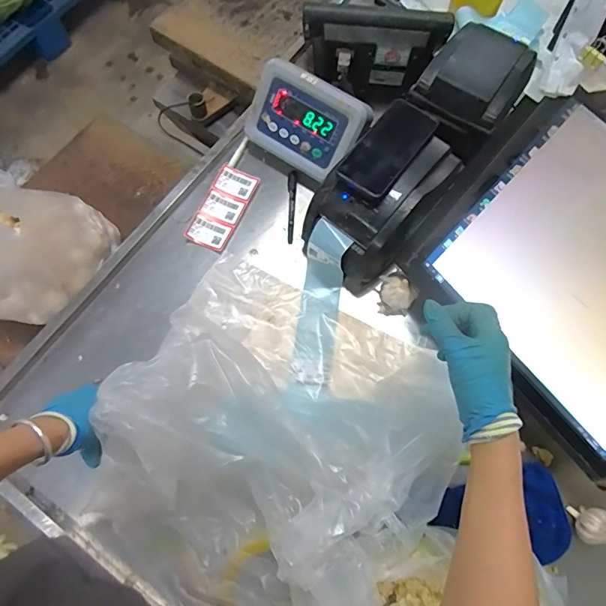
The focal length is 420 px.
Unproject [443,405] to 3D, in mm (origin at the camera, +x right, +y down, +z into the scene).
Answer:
(182, 132, 549)

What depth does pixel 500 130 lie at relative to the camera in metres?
0.468

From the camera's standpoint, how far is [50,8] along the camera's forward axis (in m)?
1.797

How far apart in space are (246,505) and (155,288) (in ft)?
1.193

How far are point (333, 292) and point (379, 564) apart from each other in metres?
0.383

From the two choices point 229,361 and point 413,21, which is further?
point 413,21

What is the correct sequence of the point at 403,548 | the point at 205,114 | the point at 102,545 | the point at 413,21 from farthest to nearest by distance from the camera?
the point at 205,114 → the point at 413,21 → the point at 102,545 → the point at 403,548

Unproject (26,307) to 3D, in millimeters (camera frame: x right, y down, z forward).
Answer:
(-539, 8, 828)

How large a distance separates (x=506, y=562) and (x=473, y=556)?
0.091ft

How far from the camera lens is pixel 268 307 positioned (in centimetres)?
68.3

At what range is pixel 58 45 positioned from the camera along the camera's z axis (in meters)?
1.894

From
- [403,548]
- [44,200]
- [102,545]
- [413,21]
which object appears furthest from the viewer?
[44,200]

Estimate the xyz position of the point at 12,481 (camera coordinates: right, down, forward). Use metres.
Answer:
(-0.409, 0.251, 0.597)

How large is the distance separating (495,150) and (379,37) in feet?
1.183

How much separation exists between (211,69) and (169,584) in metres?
1.147

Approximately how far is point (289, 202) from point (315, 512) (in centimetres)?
50.1

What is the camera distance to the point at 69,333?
0.668 meters

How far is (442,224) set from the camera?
568 mm

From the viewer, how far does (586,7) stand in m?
0.369

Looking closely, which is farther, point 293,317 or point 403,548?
point 293,317

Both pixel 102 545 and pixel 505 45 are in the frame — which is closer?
pixel 102 545

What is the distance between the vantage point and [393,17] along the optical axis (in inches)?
27.34

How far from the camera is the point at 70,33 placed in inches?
75.14
